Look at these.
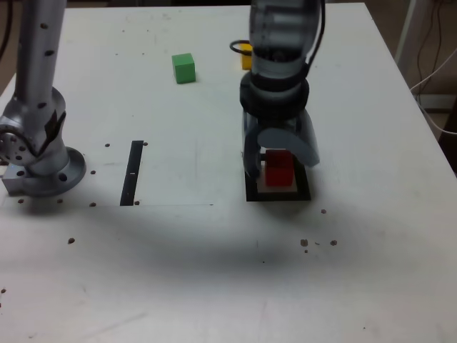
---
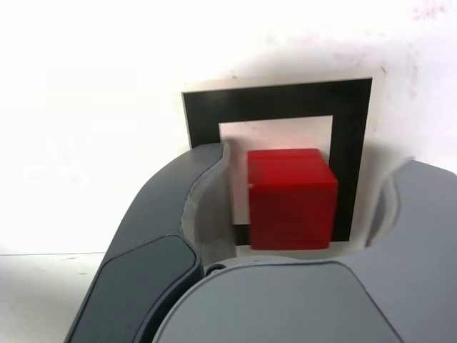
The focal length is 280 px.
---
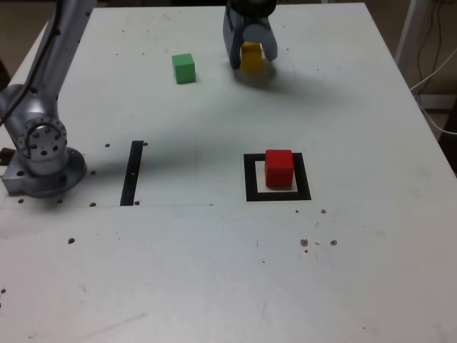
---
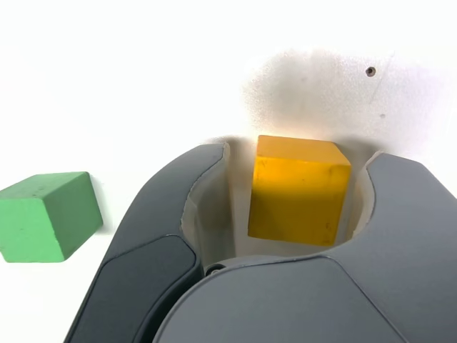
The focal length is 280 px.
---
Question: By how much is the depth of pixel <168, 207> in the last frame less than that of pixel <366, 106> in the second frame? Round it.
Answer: 6 centimetres

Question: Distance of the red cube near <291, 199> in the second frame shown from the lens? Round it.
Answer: 13 centimetres

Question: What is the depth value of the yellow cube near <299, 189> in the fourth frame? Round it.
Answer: 12 centimetres

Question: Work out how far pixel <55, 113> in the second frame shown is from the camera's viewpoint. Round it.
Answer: 16 centimetres

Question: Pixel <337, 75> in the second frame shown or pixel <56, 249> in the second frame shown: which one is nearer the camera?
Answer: Pixel <337, 75> in the second frame shown

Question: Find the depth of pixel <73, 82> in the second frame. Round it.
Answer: 15 centimetres

